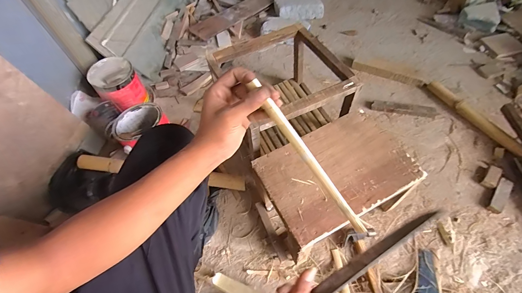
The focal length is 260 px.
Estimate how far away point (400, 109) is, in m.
0.916
